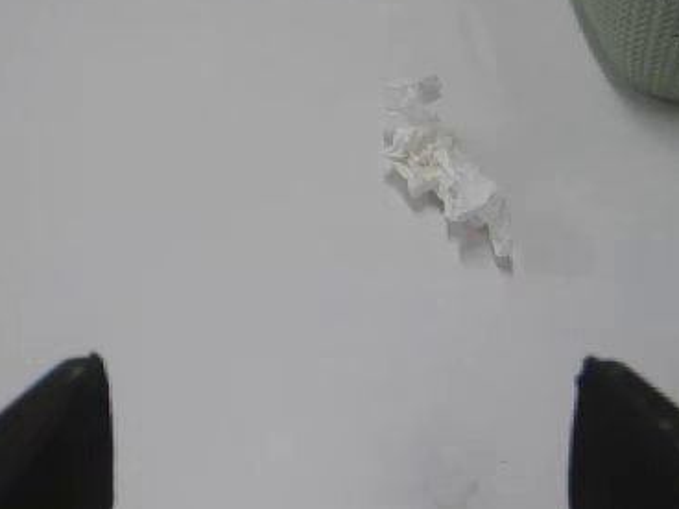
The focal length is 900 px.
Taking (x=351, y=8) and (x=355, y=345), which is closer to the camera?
(x=355, y=345)

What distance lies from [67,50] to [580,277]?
301mm

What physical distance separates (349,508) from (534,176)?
0.18m

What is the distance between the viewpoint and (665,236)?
0.42 meters

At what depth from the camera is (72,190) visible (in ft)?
1.45

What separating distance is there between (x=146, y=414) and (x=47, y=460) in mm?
283

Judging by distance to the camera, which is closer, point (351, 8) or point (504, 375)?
point (504, 375)

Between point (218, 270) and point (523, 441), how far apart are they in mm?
151

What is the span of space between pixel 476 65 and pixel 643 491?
40.8cm

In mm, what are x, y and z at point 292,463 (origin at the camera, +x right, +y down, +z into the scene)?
(-18, 81, 360)

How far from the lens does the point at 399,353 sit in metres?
0.39

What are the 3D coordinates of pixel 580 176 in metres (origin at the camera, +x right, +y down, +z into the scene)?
(0.116, -0.038, 0.438)

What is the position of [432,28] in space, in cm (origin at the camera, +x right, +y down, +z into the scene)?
(5.2, -12.7, 50.1)

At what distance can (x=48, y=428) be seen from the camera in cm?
9.8

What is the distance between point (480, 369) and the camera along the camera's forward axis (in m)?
0.38

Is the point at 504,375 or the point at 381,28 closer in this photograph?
the point at 504,375

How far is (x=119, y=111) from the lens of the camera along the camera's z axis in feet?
1.54

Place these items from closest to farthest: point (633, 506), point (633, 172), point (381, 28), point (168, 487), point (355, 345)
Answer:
point (633, 506) < point (168, 487) < point (355, 345) < point (633, 172) < point (381, 28)

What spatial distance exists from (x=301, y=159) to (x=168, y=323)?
0.11m

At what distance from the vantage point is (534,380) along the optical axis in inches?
14.88

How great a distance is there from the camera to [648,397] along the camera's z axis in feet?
0.35

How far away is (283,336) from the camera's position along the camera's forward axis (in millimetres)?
391

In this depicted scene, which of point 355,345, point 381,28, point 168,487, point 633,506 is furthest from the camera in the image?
point 381,28
